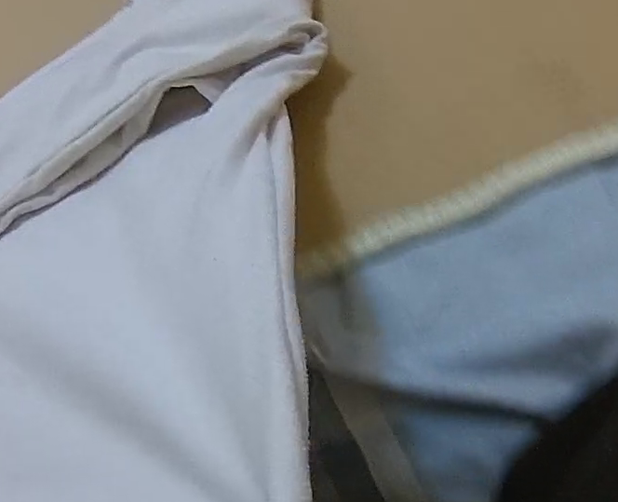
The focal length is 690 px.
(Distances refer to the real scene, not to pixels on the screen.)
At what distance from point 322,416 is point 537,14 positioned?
0.260 meters

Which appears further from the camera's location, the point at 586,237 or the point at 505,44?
the point at 505,44

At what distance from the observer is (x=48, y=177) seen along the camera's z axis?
14.67 inches

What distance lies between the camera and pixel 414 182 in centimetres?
33.4

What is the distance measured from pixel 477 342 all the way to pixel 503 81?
0.153 metres

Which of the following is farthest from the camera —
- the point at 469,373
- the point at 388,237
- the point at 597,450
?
the point at 388,237

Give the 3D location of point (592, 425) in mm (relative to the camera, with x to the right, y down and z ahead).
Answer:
(101, 59, 227)

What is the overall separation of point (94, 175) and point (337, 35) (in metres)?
0.175

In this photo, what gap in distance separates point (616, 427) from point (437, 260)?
0.114 m

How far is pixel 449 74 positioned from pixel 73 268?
221mm

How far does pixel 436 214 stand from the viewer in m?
0.314

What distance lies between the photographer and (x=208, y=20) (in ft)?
1.372

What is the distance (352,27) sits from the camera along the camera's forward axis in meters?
0.429

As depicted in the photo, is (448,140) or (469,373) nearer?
(469,373)

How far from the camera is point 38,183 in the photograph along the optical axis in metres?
0.375

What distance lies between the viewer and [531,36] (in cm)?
36.3

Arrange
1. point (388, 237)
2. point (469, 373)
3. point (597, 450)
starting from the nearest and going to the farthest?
point (597, 450)
point (469, 373)
point (388, 237)

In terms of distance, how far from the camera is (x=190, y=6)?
0.456 m

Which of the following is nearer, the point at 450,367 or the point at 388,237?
the point at 450,367

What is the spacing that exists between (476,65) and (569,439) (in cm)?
21.6

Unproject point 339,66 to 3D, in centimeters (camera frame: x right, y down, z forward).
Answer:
(1.8, -11.1, 40.9)

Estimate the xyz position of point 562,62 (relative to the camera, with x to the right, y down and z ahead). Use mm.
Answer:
(132, -103, 343)

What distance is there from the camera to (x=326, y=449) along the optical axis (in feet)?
0.887
